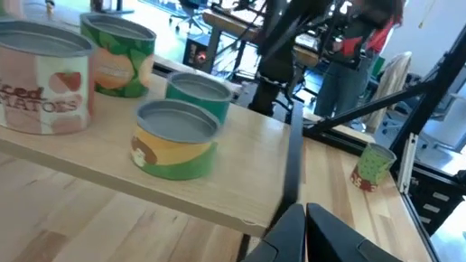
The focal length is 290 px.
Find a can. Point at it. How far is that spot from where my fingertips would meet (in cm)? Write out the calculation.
Where the fingertips would meet: pixel (304, 216), depth ≈ 11.0 cm
Can: pixel (38, 54), depth ≈ 17.4 cm
Ahead = object depth - fingertip depth = 17.4 - 11.0 = 6.4 cm
Right of the fingertips ≈ -15.4 cm
Down from the fingertips ≈ -8.6 cm
Distance = sqrt(ahead^2 + right^2 + down^2) = sqrt(6.4^2 + (-15.4)^2 + (-8.6)^2) = 18.8 cm
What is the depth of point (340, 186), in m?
0.597
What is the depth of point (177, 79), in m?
0.283
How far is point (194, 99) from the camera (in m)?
0.261
